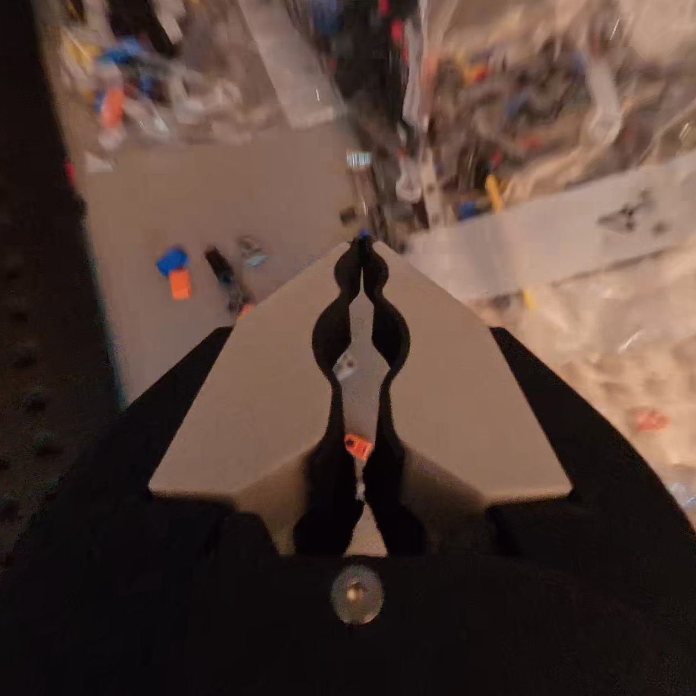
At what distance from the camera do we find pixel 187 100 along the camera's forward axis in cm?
22.4

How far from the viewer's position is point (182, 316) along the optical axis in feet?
0.79

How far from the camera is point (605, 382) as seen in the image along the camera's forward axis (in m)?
0.23

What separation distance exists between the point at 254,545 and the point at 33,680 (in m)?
0.02

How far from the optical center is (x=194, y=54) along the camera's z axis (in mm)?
231

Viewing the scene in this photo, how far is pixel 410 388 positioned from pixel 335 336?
28mm

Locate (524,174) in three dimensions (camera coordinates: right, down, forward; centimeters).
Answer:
(9.0, -8.9, 21.2)

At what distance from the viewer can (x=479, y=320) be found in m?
0.10

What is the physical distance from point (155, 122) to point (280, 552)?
0.806 feet

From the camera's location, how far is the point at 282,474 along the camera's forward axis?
0.230 feet

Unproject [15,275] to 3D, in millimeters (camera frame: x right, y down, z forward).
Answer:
(-161, -37, 219)

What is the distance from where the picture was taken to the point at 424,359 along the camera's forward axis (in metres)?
0.09

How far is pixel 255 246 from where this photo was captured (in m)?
0.24

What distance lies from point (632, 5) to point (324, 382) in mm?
253

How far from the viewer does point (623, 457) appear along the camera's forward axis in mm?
71

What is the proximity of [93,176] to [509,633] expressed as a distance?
0.28 meters

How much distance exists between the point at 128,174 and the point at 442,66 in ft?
0.60

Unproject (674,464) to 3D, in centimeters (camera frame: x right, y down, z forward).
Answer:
(16.0, 5.5, 22.3)
